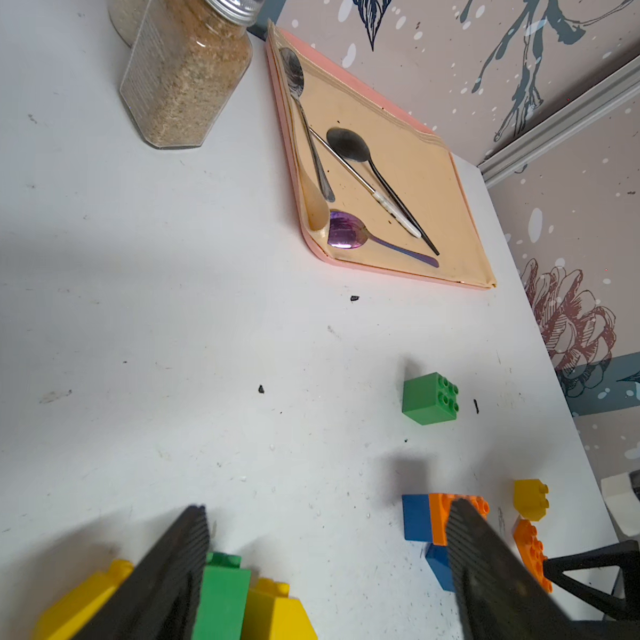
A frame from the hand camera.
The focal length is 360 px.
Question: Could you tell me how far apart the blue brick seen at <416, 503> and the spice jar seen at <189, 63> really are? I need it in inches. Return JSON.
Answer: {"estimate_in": 13.1}

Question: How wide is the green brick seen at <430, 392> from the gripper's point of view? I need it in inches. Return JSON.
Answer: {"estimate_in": 1.9}

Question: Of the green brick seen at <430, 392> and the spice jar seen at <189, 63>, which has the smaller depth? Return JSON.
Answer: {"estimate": "spice jar"}

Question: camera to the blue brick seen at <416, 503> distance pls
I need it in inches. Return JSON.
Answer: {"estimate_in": 11.6}

